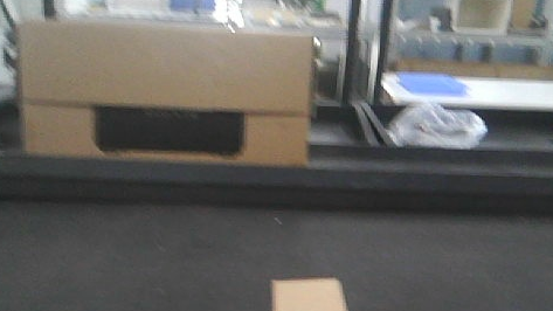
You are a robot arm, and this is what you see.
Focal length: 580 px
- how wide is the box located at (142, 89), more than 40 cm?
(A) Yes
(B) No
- (B) No
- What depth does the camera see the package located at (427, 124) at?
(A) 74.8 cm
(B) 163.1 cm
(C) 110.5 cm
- (B) 163.1 cm
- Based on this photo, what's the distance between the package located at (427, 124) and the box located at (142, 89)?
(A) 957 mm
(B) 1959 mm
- (A) 957 mm
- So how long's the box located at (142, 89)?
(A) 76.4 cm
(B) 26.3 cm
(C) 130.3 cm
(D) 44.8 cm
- (D) 44.8 cm
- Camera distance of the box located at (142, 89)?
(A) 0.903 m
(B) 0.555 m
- (A) 0.903 m
